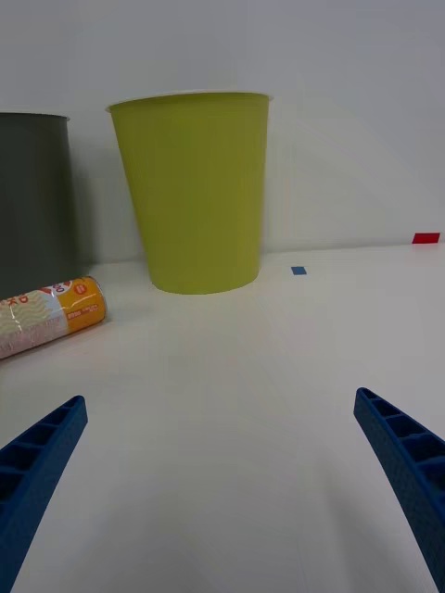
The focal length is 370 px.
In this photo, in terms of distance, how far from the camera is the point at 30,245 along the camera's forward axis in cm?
45.9

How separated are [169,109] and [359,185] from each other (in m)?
0.360

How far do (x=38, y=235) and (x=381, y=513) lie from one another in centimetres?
46.3

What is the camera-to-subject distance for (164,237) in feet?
1.472

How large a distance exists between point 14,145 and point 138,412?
0.343m

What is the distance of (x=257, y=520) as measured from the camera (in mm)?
182

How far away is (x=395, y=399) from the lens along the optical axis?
0.259 m

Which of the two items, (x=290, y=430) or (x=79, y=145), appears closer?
(x=290, y=430)

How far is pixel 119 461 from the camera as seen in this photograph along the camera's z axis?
8.77 inches

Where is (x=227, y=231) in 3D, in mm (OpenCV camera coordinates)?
(8, -80, 443)

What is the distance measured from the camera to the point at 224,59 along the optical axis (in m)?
0.519

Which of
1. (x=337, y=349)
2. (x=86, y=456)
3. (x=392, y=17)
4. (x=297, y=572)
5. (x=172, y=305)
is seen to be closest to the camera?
(x=297, y=572)

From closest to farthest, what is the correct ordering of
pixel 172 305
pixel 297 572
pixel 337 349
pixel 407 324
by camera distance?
pixel 297 572 < pixel 337 349 < pixel 407 324 < pixel 172 305

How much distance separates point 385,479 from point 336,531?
0.044 meters

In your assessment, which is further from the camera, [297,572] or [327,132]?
[327,132]

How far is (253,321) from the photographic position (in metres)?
0.390

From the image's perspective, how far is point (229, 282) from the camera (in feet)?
1.559

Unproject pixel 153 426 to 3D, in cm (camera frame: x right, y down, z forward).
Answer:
(-4.7, 8.9, 24.9)

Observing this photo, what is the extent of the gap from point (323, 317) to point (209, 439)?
8.10 inches

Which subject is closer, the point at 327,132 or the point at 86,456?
the point at 86,456

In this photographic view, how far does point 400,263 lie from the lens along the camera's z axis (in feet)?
1.759

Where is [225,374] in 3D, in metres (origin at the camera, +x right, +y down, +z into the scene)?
(0.004, 0.064, 0.301)

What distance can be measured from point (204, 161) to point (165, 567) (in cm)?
35.9
